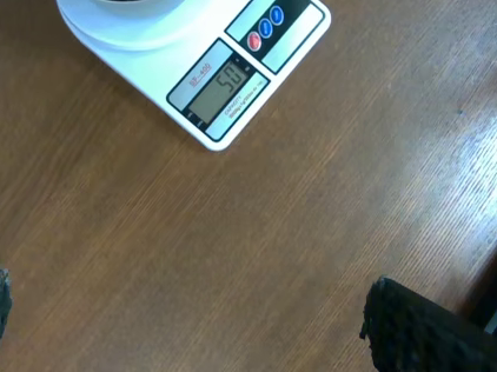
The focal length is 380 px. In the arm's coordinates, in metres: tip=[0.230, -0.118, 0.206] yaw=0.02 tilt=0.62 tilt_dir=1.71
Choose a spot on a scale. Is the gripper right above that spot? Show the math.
Scale: pixel (207, 54)
Going straight down, the gripper lands at: (215, 246)
Gap right in the image ≈ -0.005 m
Gap up in the image ≈ 0.153 m
Image right, in the arm's axes = (cos(yaw), sin(yaw)) = (cos(0.02), sin(0.02)) = (1.000, 0.020)
Image up, in the arm's axes = (-sin(yaw), cos(yaw)) = (-0.020, 1.000)
Move = gap right × image right + gap up × image up = -0.005 × (1.000, 0.020) + 0.153 × (-0.020, 1.000) = (-0.008, 0.153) m
Goal = tip + move = (0.230, -0.118) + (-0.008, 0.153) = (0.222, 0.035) m
Length of the move = √((-0.008)² + 0.153²) = 0.153 m
Lined up (within 0.02 m)? 0.153 ≥ 0.02, so no
